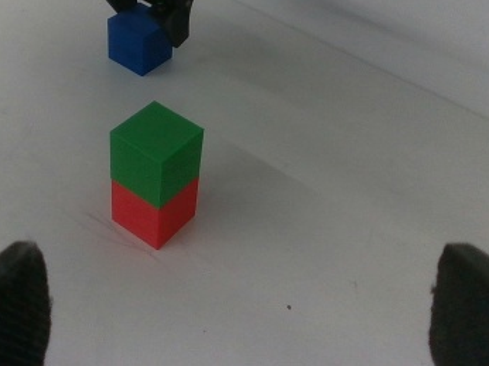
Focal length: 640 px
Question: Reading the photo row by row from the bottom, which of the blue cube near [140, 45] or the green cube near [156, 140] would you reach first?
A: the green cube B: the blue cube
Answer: A

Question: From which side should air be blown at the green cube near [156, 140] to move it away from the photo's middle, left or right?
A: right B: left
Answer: A

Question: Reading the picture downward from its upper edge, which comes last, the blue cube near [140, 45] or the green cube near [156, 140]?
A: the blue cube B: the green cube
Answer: B

